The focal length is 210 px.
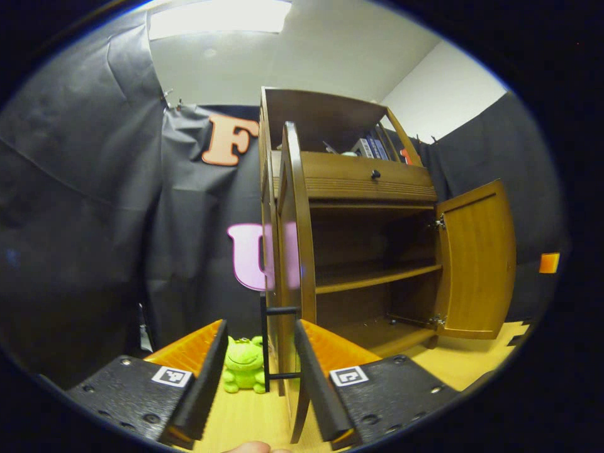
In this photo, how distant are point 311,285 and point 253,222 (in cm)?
65.8

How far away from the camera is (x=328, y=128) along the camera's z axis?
837 millimetres

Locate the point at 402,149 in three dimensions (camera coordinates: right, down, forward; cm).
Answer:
(65.4, -53.1, 105.9)

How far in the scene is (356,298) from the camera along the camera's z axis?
81.1 cm

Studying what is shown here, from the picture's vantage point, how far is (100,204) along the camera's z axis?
0.867 ft

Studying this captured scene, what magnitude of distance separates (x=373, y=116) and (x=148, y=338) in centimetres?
131.7

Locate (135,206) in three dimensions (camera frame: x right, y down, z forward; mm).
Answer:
(-430, -65, 392)

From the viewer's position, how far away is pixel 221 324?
12.1 cm

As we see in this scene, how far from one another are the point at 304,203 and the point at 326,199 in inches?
10.97

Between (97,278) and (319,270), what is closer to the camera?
(97,278)

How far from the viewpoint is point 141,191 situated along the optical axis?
419 mm

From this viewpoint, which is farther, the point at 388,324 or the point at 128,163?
the point at 388,324

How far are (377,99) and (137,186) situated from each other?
2206 mm

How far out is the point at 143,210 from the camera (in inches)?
16.57

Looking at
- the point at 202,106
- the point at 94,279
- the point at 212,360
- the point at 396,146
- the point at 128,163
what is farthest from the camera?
the point at 396,146

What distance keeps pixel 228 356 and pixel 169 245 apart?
0.422 m

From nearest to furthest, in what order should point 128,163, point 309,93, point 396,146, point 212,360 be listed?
point 212,360, point 128,163, point 309,93, point 396,146

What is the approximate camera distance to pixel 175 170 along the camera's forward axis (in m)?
0.624

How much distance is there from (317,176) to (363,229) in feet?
1.523

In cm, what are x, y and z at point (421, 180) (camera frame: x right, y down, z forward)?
(40.2, -16.6, 56.6)

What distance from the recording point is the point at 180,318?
20.34 inches

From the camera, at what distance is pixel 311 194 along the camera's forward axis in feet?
1.471
